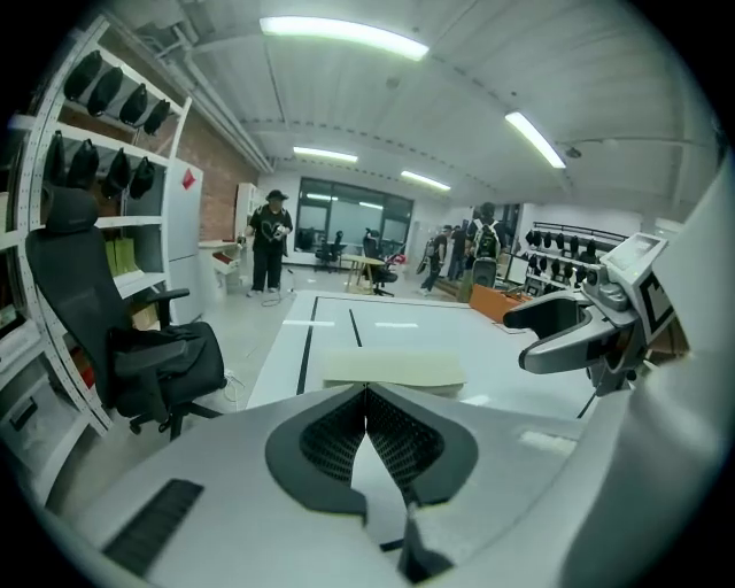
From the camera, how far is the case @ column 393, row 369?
Approx. 0.17 metres.
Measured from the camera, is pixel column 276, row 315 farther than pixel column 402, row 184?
No.
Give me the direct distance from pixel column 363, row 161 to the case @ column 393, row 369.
Approx. 4.54 metres.
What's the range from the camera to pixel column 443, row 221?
Approx. 5.11 metres.
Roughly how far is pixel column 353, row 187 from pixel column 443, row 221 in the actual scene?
Approx. 3.05 metres.
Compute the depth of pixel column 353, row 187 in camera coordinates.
Approx. 4.32 metres.
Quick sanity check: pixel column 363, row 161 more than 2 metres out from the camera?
Yes.
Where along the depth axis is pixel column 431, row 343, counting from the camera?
Approx. 0.29 metres.
